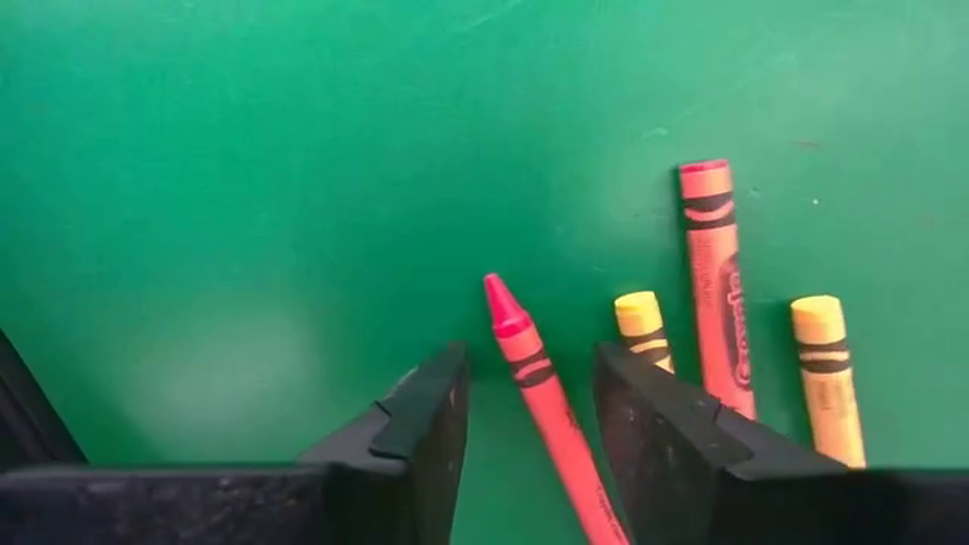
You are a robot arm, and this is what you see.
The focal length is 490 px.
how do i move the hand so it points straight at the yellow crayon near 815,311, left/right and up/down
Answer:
54mm right / 16mm up
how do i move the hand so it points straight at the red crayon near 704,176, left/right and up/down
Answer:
31mm right / 42mm up
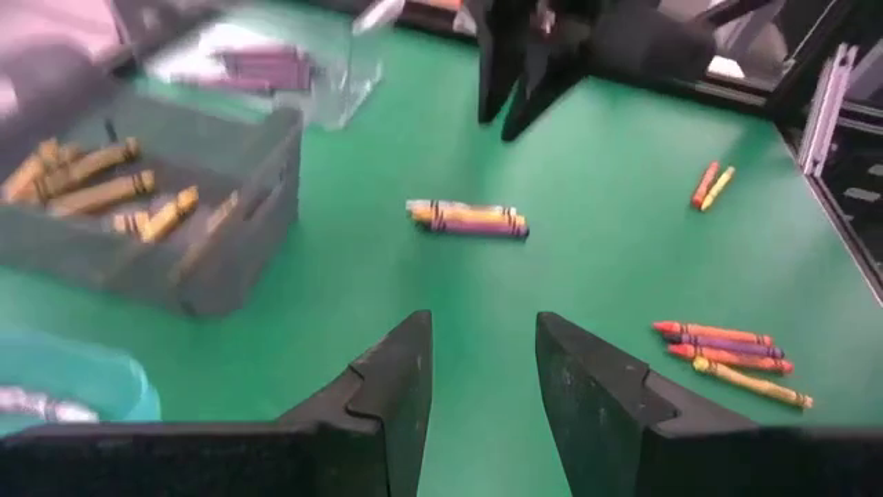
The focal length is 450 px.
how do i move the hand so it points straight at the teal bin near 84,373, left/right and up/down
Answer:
170mm left / 62mm down
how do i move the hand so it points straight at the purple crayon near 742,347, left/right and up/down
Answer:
205mm right / 119mm down
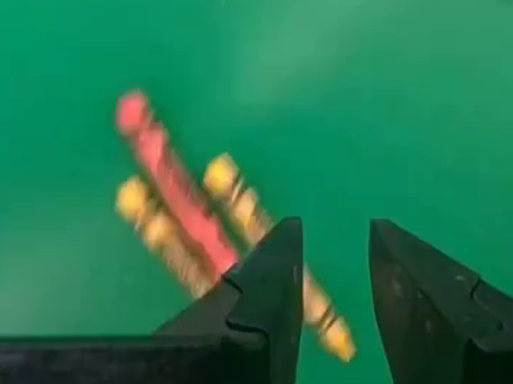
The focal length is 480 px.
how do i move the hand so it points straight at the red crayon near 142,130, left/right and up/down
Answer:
60mm left / 10mm up
